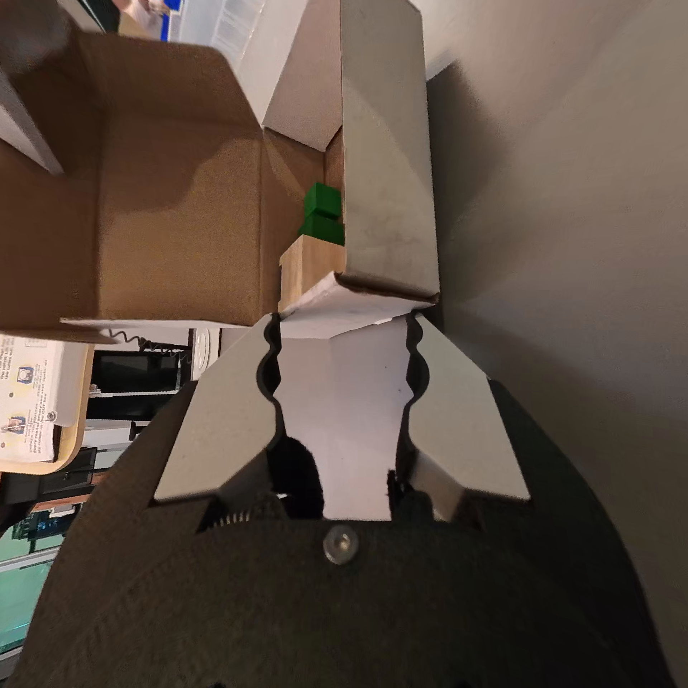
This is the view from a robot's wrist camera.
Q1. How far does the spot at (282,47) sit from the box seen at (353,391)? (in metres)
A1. Roughly 0.333 metres.

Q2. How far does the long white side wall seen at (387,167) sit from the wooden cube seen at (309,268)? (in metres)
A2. Roughly 0.066 metres.

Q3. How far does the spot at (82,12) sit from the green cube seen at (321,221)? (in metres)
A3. Roughly 6.056 metres.

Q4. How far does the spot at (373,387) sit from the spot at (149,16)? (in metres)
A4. Roughly 3.505 metres.

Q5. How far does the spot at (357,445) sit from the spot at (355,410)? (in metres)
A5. Roughly 0.022 metres.

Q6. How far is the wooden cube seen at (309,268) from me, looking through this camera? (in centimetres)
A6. That's 16.2 centimetres.

